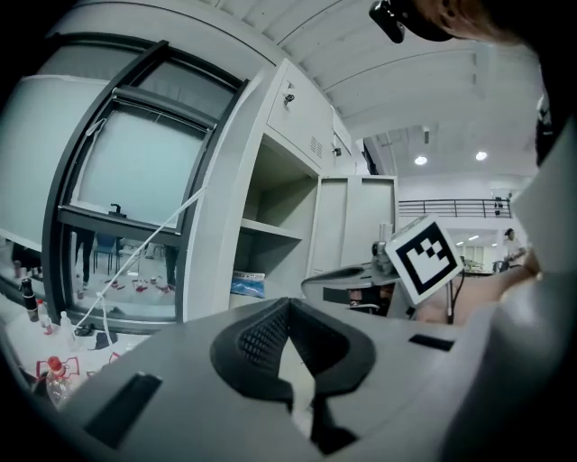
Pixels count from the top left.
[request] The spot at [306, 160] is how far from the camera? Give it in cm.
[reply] Approximately 40.5 centimeters.
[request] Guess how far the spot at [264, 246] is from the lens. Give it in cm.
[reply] Approximately 64.0 centimeters.
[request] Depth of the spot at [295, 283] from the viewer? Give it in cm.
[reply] Approximately 47.2 centimeters.
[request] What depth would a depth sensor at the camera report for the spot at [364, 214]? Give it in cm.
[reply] Approximately 38.8 centimeters.
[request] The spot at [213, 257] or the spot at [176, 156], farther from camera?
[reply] The spot at [176, 156].
